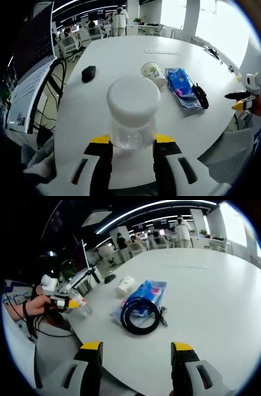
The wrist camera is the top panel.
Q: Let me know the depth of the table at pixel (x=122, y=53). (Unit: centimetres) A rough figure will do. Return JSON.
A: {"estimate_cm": 48}
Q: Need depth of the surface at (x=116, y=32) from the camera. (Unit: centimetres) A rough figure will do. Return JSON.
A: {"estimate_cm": 210}
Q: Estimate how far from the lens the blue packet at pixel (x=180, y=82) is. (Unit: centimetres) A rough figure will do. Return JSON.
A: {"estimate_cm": 29}
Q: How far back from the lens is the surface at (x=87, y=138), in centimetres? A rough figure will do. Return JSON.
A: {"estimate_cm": 18}
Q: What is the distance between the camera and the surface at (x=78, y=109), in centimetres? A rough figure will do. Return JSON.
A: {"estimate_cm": 24}
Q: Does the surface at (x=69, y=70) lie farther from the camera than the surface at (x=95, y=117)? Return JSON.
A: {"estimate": true}
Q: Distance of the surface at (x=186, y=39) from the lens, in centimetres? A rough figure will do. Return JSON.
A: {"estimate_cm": 128}
